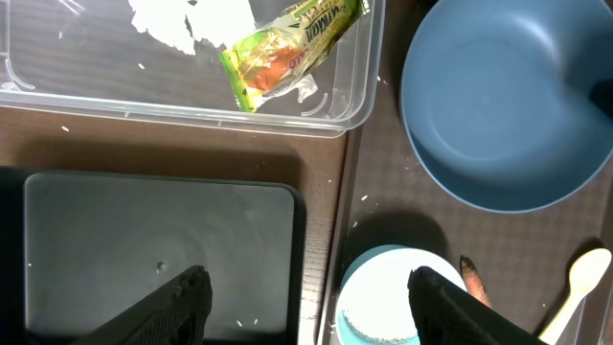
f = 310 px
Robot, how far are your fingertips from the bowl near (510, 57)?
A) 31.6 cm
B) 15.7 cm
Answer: A
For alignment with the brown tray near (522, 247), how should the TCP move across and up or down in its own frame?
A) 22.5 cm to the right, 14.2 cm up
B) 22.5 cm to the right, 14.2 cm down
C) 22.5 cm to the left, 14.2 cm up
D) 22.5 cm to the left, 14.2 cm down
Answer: B
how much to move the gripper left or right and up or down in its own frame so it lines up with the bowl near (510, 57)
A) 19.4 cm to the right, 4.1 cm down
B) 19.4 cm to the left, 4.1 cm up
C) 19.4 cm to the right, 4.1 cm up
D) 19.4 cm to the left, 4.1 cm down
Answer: C
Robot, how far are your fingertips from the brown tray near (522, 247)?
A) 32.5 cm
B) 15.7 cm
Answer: A
